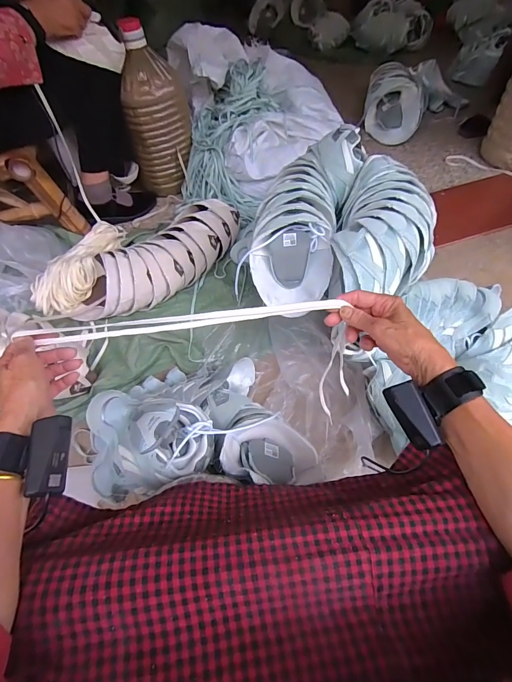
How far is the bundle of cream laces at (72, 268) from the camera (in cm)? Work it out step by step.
Opposite edges: (116, 226), (43, 314)
Actual span ≈ 30.6 cm
Span in pixels = √((116 − 43)² + (314 − 226)²) = 114 px
Focal length ≈ 340 px
Depth = focal length × actual span / span in pixels = 340 × 30.6 / 114 = 91.3 cm
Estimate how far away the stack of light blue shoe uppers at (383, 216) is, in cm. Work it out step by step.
Opposite edges: (384, 155), (384, 294)
Actual span ≈ 26.8 cm
Span in pixels = 294 − 155 = 139 px
Depth = focal length × actual span / span in pixels = 340 × 26.8 / 139 = 65.6 cm
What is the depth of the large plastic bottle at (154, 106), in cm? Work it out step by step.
Opposite edges: (132, 16), (177, 193)
Actual span ≈ 54.0 cm
Span in pixels = √((177 − 132)² + (193 − 16)²) = 183 px
Depth = focal length × actual span / span in pixels = 340 × 54.0 / 183 = 100.3 cm
